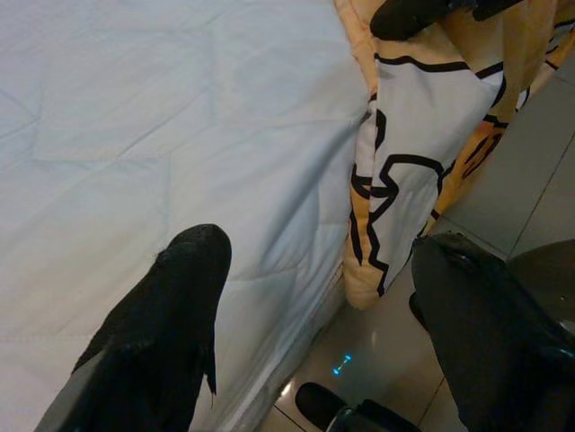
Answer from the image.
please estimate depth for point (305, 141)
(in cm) About 24.2 centimetres
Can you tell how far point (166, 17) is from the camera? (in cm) About 27.9 centimetres
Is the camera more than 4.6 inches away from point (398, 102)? Yes
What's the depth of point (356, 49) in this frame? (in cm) About 24.4 centimetres
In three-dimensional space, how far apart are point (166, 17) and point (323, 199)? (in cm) About 18.4 centimetres
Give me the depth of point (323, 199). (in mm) About 258 millimetres
